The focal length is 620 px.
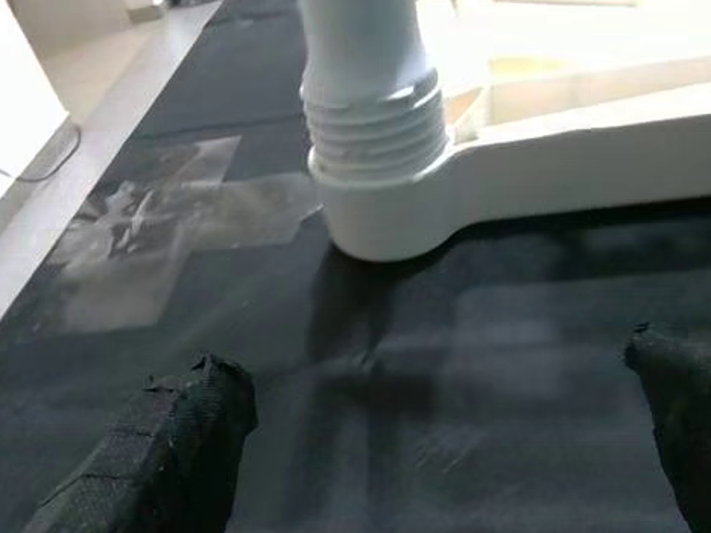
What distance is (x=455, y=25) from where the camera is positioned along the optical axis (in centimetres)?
39.8

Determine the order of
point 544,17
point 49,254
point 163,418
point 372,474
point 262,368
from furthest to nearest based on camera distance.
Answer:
point 544,17 → point 49,254 → point 262,368 → point 372,474 → point 163,418

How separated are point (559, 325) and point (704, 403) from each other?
0.387ft

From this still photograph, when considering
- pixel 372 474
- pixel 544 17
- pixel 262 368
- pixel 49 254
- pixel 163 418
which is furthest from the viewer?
pixel 544 17

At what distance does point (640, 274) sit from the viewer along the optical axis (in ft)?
0.658

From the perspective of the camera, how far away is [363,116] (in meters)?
0.198

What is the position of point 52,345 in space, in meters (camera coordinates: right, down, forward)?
(-0.113, 0.030, 0.236)

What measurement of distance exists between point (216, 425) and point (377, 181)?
0.134 m

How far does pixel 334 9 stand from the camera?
188 millimetres

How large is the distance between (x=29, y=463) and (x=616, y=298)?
19.1cm

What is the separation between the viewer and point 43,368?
0.742 ft

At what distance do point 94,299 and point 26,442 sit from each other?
7.0 centimetres

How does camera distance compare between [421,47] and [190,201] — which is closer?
[421,47]

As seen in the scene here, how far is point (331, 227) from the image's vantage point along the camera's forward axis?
236 mm

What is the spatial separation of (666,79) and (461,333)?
5.72 inches

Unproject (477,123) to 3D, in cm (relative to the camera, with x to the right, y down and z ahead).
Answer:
(4.6, -5.3, 23.0)

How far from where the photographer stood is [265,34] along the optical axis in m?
0.501

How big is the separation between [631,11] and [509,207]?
0.223 metres

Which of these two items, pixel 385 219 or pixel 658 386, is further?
pixel 385 219

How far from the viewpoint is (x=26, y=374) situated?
0.225 metres

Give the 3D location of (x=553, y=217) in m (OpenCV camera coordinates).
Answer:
(0.076, -0.019, 0.233)

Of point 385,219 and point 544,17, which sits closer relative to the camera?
point 385,219

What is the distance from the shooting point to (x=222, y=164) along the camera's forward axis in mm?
332
